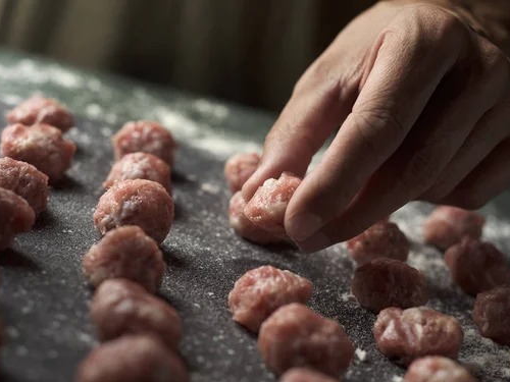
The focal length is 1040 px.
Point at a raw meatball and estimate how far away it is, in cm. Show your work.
Pixel: (304, 341)
Edges: (260, 330), (353, 355)
Apparent size = sqrt((353 - 260)**2 + (355 - 330)**2) = 96 px
Actual size ~ 3.1 cm
Distance from the camera = focal length * actual size / apparent size = 1040 * 3.1 / 96 = 33.6 cm
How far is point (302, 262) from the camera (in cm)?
42.1
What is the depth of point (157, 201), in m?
0.389
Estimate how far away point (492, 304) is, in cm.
39.7
